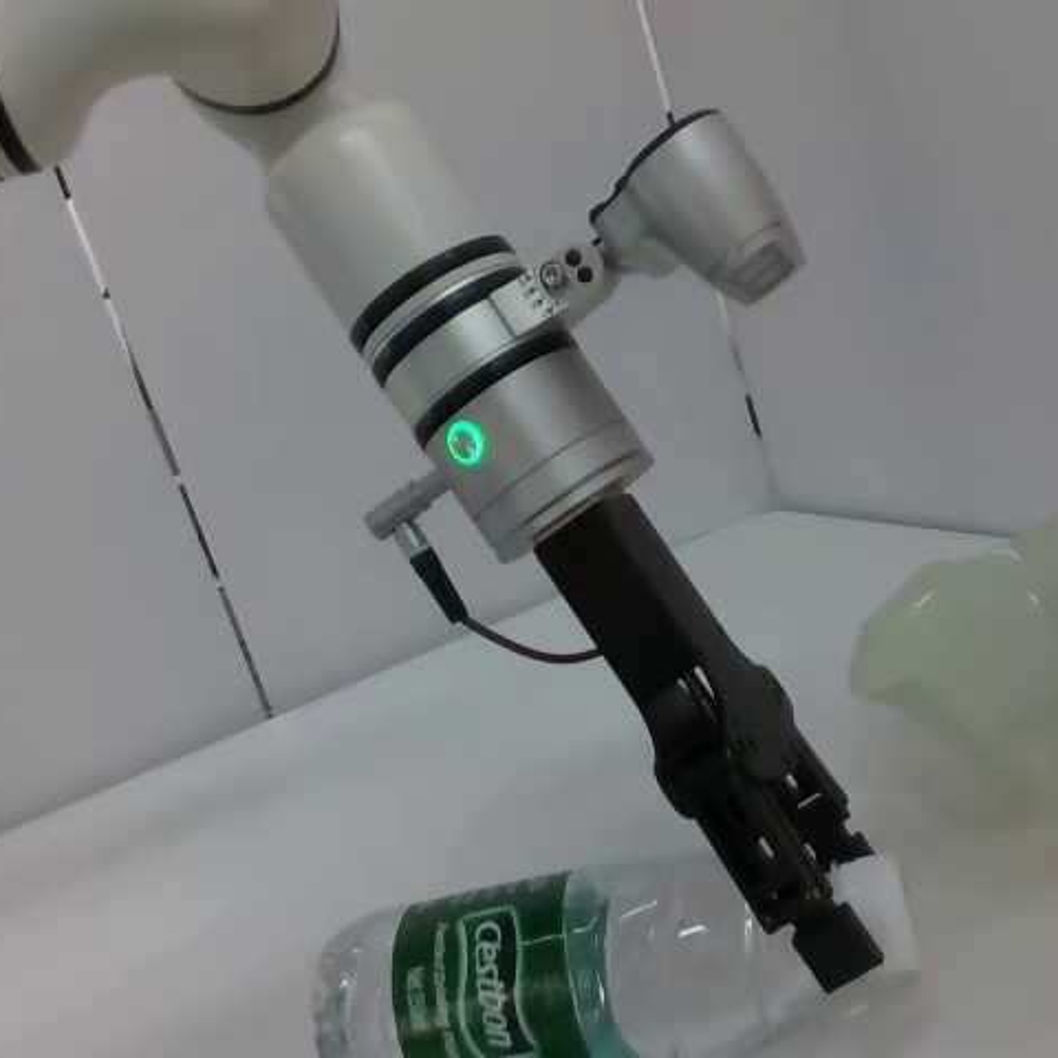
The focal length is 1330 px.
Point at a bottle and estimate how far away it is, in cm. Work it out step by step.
Position in the image: (642, 959)
Opposite edges: (320, 957), (915, 957)
Size in the image = 915 - 320 = 595 px
Physical size ≈ 17.8 cm
Depth = focal length × physical size / size in the image = 1330 × 17.8 / 595 = 39.8 cm
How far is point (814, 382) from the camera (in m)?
0.915
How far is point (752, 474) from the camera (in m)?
1.017
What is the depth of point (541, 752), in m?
0.683
